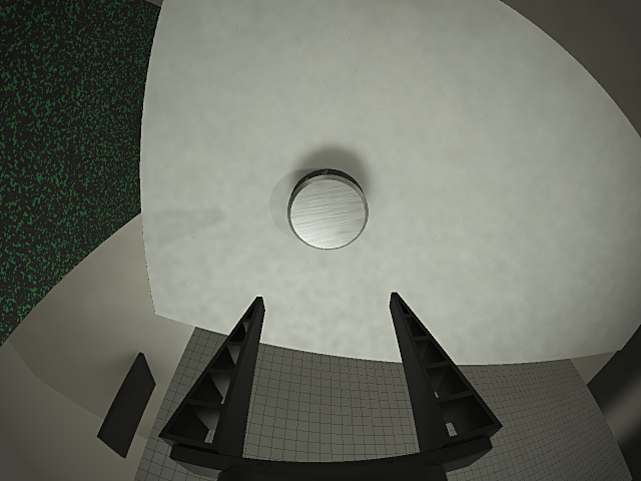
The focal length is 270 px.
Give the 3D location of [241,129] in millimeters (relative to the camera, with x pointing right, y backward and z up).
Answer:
(-85, -266, 119)

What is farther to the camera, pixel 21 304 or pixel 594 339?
pixel 594 339

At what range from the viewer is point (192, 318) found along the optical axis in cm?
40.1

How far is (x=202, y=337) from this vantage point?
2.192 ft

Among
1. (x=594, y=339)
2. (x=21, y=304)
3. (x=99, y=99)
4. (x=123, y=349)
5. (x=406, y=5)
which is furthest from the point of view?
(x=123, y=349)

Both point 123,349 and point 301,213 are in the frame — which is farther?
point 123,349

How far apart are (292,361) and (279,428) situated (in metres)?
0.205

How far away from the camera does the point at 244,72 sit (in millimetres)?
236

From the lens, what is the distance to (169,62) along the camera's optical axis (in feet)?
0.735

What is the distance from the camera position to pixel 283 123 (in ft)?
0.866

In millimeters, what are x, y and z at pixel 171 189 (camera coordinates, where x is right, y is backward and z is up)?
(-185, -298, 63)

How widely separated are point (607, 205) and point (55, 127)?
3.322 ft

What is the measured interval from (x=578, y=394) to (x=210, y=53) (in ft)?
5.196

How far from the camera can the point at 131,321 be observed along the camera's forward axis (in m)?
1.381

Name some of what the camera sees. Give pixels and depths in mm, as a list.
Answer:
- can [328, 209]: 273 mm

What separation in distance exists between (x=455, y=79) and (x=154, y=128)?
348mm

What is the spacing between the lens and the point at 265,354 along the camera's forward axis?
2.235 ft

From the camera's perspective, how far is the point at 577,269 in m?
0.352
